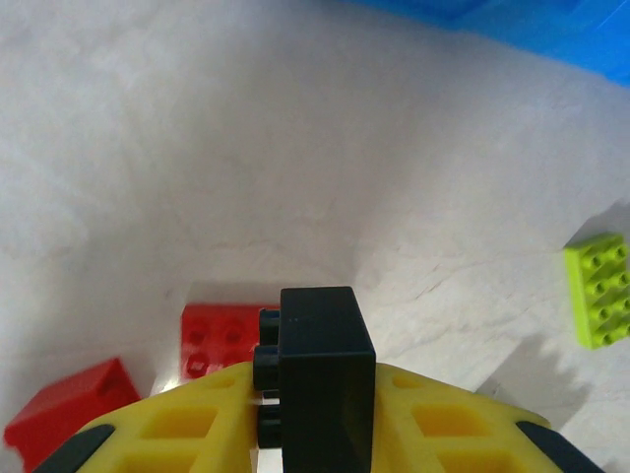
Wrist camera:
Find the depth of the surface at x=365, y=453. 7.9 cm
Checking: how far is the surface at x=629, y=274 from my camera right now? 21.7 cm
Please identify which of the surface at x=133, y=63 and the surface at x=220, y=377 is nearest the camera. The surface at x=220, y=377
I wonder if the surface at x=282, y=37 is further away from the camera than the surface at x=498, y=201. No
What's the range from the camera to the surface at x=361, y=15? 18.4 cm
